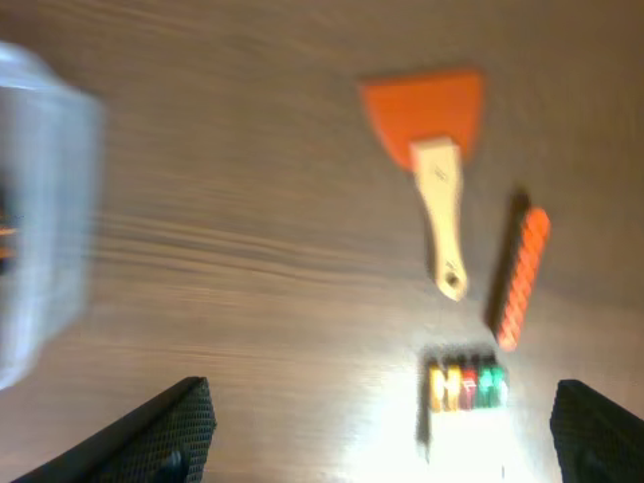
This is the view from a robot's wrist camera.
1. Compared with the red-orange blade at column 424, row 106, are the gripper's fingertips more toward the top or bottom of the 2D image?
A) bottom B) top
A
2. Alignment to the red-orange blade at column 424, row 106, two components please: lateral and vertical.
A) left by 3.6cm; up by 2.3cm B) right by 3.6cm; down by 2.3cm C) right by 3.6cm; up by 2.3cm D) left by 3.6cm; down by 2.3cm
C
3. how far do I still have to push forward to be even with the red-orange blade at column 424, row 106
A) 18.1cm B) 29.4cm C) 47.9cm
B
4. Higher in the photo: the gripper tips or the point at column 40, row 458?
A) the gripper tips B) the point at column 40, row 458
A
